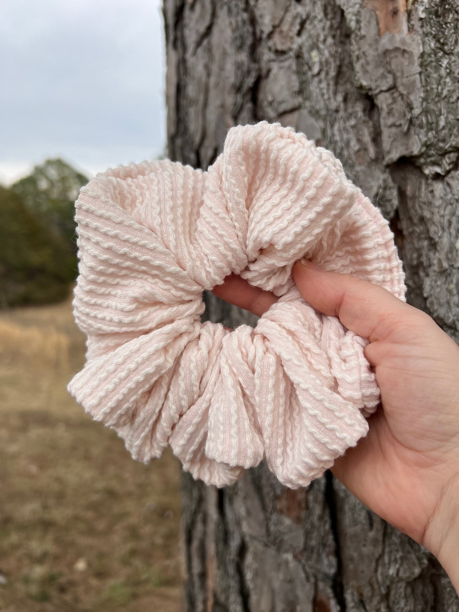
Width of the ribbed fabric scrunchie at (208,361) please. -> Just about 15.5 cm.
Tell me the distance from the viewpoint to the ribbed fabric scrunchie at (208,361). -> About 23.0 cm.
